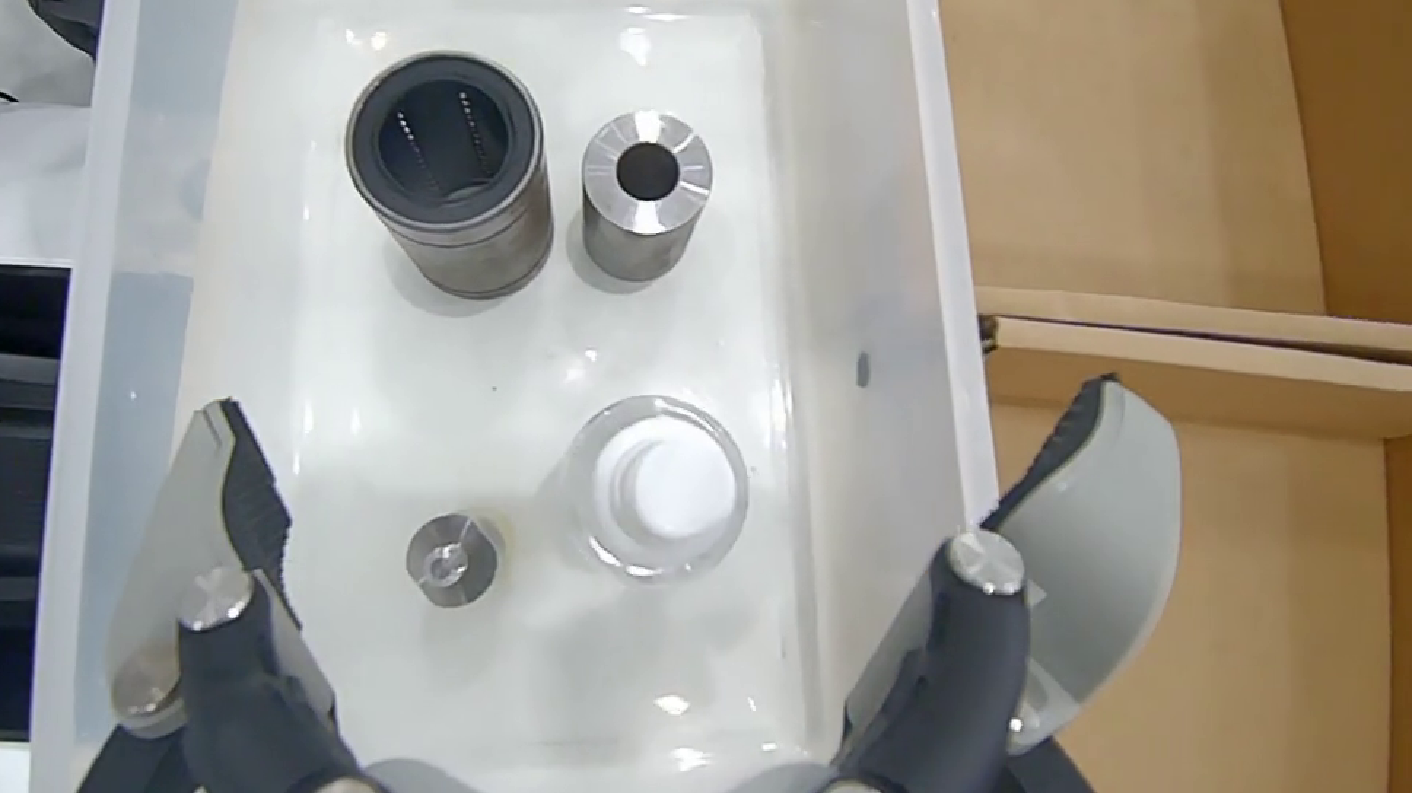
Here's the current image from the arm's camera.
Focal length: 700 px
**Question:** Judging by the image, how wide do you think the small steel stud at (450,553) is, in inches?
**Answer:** Probably around 0.9 inches.

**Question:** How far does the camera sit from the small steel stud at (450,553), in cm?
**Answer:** The camera is 18.6 centimeters from the small steel stud at (450,553).

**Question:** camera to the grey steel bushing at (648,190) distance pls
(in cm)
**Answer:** About 21.4 centimeters from the camera.

